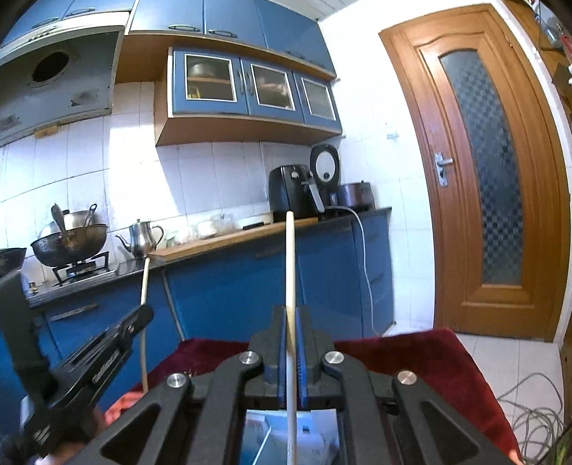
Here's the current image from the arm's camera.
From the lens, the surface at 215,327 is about 64.5 cm away.
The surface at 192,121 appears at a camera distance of 87.4 cm.
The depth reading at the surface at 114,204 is 86.8 cm.
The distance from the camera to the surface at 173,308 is 57.5 cm.
